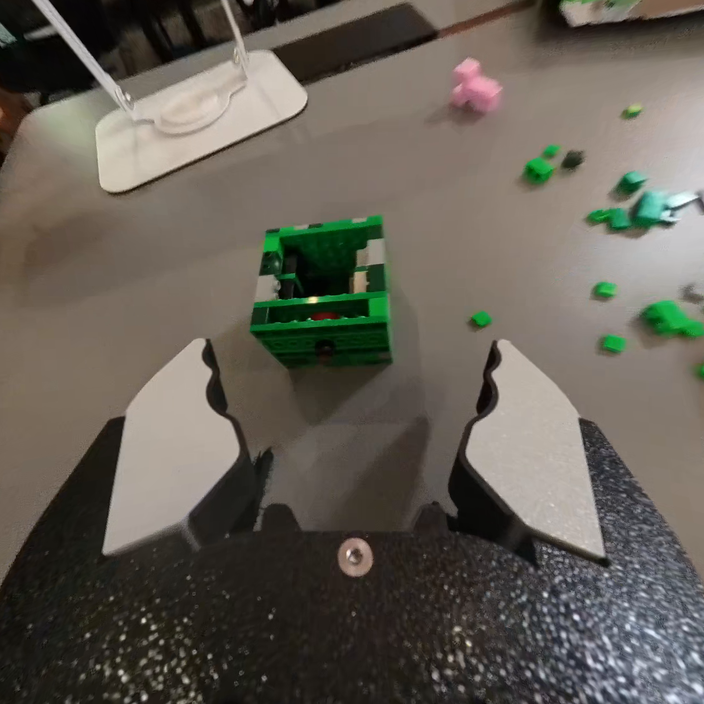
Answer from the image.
If you stretched a string from the point at (x=278, y=335) straight to the table located at (x=190, y=248), how long would it be in millimetres?
Answer: Approximately 156 mm.
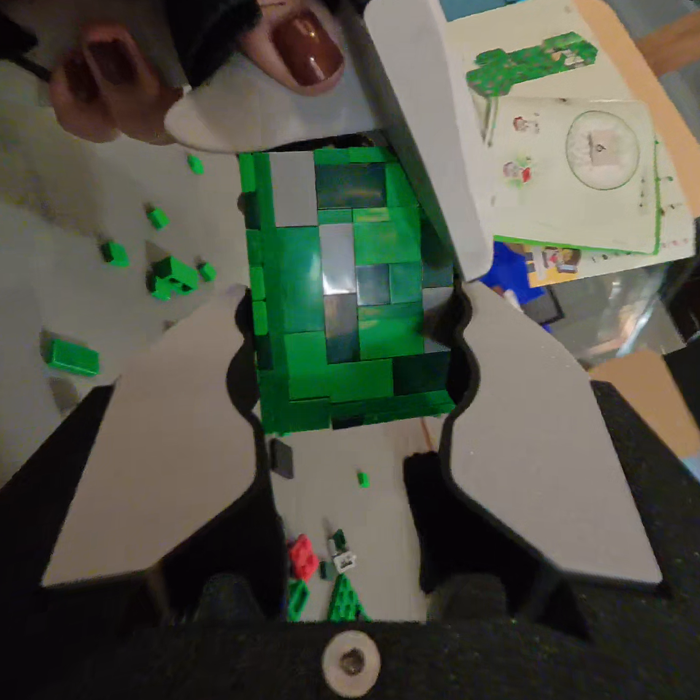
If you stretched a string from the point at (x=318, y=38) straight to the instruction booklet located at (x=581, y=140), how long would it be in millimetres?
Answer: Approximately 493 mm.
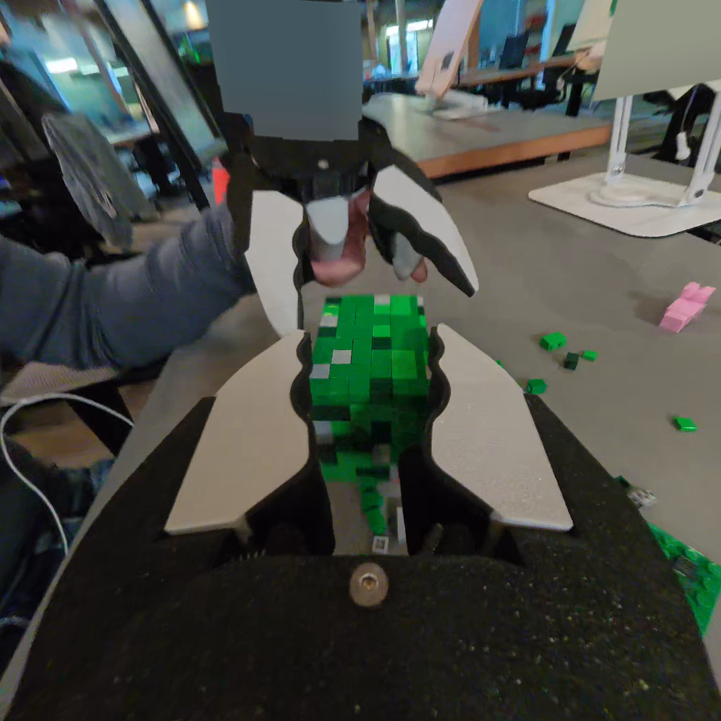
If you stretched a string from the point at (x=713, y=351) straight to the cube located at (x=368, y=370), how long would it be in millimetres?
Answer: Approximately 274 mm.
